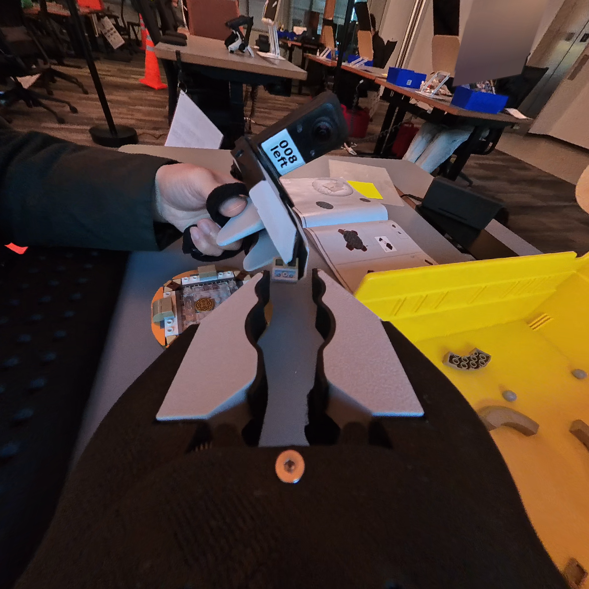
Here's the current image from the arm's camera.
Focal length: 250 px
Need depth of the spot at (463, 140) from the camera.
The spot at (463, 140) has a depth from the camera of 2.06 m.
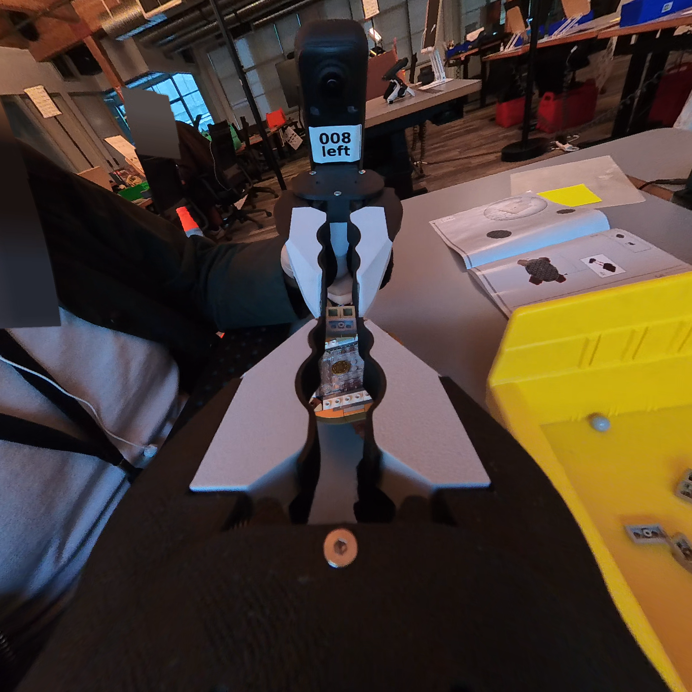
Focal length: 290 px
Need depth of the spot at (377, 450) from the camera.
The spot at (377, 450) has a depth from the camera of 0.07 m.
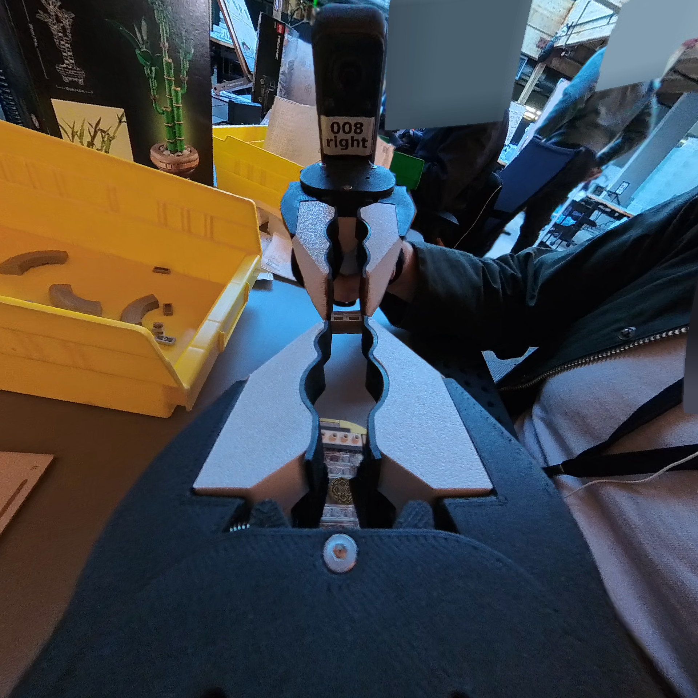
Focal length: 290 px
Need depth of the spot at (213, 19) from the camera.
The spot at (213, 19) has a depth from the camera of 3.96 m.
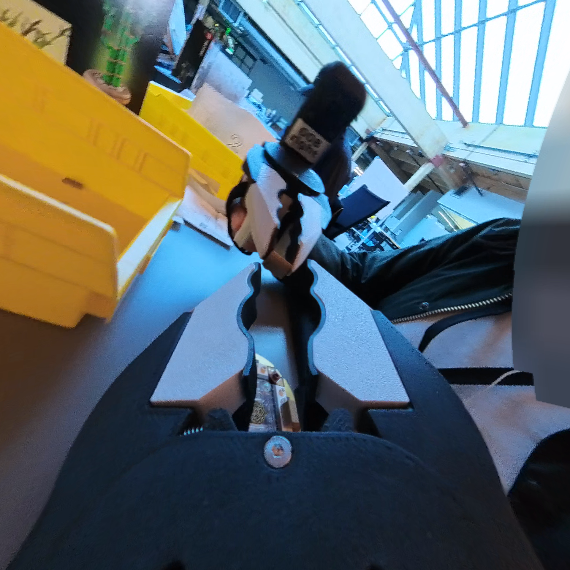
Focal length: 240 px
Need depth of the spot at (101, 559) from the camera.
The spot at (101, 559) has a depth from the camera of 0.04 m.
